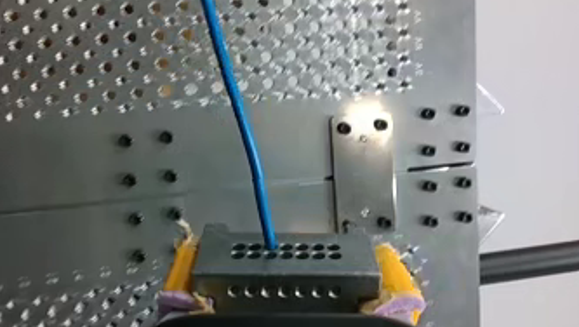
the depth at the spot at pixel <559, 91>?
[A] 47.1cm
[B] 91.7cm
[A]

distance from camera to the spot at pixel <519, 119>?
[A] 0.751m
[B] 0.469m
[B]

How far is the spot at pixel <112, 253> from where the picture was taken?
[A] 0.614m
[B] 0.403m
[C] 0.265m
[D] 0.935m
[B]

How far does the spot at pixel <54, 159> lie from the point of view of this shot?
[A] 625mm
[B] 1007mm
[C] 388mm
[C]

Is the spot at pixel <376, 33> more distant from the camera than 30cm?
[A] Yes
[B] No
[A]

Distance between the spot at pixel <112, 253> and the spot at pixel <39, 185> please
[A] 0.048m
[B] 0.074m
[B]

